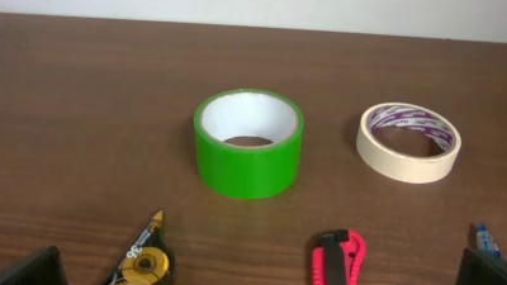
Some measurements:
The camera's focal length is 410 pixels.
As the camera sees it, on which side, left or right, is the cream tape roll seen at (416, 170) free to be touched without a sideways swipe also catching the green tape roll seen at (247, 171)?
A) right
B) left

A) right

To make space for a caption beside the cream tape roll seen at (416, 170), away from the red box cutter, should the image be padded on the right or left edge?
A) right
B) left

A) right

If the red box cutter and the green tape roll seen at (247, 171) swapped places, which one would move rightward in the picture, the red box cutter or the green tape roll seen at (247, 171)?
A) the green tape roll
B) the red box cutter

A) the green tape roll

